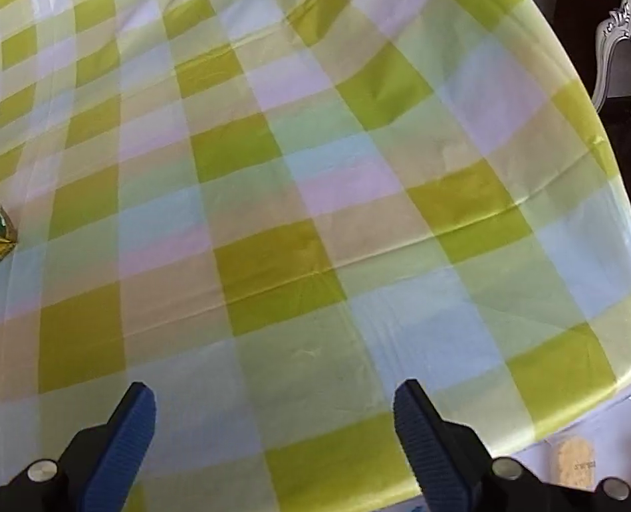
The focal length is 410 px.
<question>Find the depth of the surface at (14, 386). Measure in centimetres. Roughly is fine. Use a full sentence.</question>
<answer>The range from the camera to the surface at (14, 386) is 17 centimeters.</answer>
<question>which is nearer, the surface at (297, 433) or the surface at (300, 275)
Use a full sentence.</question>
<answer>When the surface at (297, 433) and the surface at (300, 275) are compared by distance to the camera, the closer is the surface at (297, 433).</answer>
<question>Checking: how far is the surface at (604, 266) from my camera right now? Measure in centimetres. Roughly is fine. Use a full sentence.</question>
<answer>The distance from the camera to the surface at (604, 266) is 18 centimeters.</answer>
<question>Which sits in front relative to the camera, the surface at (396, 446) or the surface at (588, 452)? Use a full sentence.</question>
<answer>Comparing how far the surface at (396, 446) and the surface at (588, 452) are from the camera, the nearer is the surface at (396, 446).</answer>
